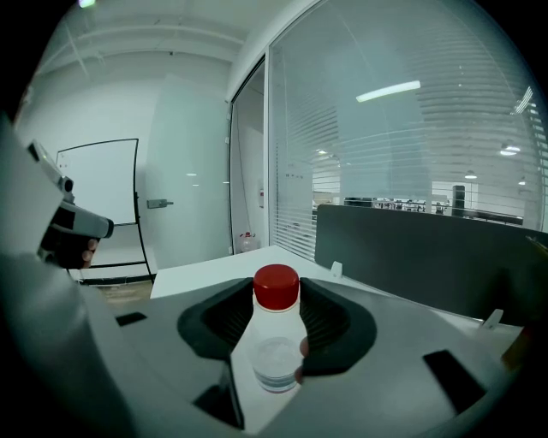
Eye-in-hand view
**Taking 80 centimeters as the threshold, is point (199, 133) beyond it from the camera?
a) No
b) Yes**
b) Yes

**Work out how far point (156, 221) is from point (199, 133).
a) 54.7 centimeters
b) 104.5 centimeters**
b) 104.5 centimeters

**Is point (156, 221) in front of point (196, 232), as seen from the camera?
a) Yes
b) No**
a) Yes

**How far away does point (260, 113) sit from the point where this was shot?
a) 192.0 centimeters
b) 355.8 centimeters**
a) 192.0 centimeters

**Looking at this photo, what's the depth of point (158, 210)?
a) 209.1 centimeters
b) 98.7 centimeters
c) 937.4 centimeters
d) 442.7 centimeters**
b) 98.7 centimeters

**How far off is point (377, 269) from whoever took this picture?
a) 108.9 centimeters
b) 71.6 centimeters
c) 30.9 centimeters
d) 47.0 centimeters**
c) 30.9 centimeters

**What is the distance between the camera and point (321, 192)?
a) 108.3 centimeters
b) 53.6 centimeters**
b) 53.6 centimeters

